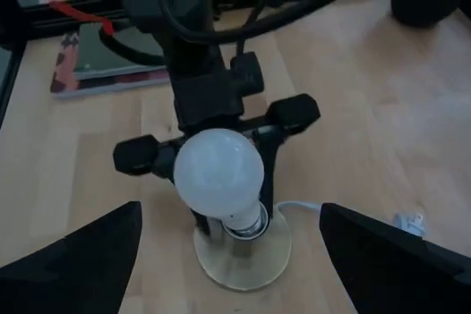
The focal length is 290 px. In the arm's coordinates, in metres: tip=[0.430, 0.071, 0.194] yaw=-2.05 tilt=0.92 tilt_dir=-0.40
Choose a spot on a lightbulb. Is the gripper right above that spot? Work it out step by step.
Lightbulb: at (218, 165)
Going straight down, the gripper lands at: (235, 292)
Gap right in the image ~ -0.006 m
Gap up in the image ~ 0.051 m
Image right, in the arm's axes = (cos(yaw), sin(yaw)) = (cos(-2.05), sin(-2.05)) = (-0.461, -0.887)
Image up, in the arm's axes = (-sin(yaw), cos(yaw)) = (0.887, -0.461)
Move = gap right * image right + gap up * image up = -0.006 * (-0.461, -0.887) + 0.051 * (0.887, -0.461) = (0.048, -0.018) m
New position = tip + move = (0.430, 0.071) + (0.048, -0.018) = (0.478, 0.053) m
Distance to move = sqrt(0.048**2 + (-0.018)**2) = 0.051 m
Lined up (within 0.02 m)? 0.051 >= 0.02, so no
